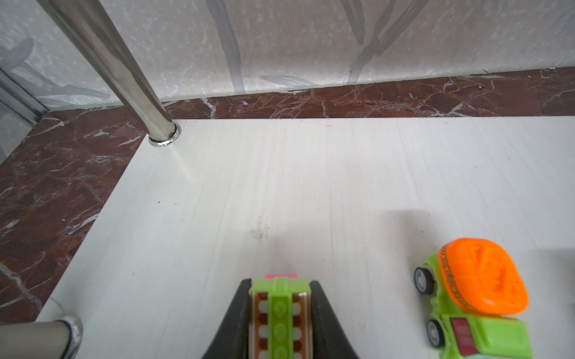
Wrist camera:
L/R of the orange-topped truck at x=476, y=295 w.r.t. gripper ... Right
the orange-topped truck at x=476, y=295 z distance from camera ... 0.08 metres
